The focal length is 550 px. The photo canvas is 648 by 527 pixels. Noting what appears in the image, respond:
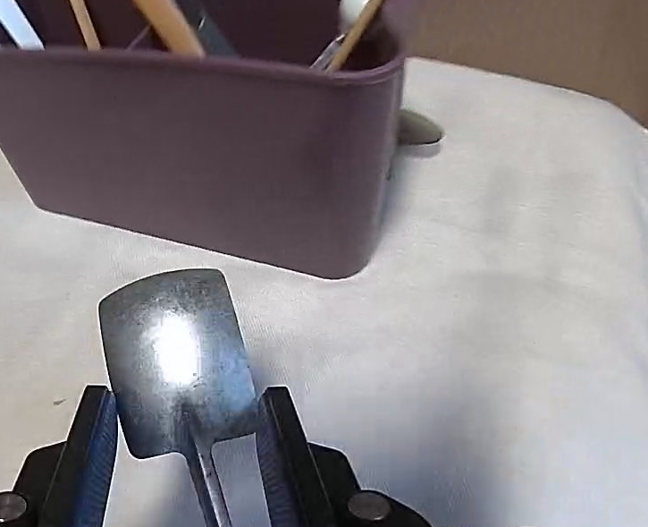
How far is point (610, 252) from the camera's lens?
0.759ft

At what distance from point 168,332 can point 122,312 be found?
13 mm

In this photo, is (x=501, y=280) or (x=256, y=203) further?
(x=501, y=280)

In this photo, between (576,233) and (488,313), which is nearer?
(488,313)

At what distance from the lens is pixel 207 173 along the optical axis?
0.196 meters

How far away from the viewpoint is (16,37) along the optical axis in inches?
7.79

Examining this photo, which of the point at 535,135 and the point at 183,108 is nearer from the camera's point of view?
the point at 183,108

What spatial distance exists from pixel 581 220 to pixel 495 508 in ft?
0.462

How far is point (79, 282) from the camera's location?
227mm

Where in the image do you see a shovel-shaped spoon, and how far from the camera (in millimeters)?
[189,369], 131 millimeters

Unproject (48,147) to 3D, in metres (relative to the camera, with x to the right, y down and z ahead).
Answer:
(-0.113, -0.050, 0.206)

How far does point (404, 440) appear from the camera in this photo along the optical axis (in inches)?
7.32

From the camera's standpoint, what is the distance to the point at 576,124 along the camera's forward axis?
0.943 feet

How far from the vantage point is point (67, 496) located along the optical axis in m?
0.074

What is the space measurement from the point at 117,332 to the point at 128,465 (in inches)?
2.95

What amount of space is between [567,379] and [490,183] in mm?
106

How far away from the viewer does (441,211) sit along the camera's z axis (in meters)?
0.252

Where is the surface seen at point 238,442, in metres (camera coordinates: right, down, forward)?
(-0.029, 0.063, 0.187)
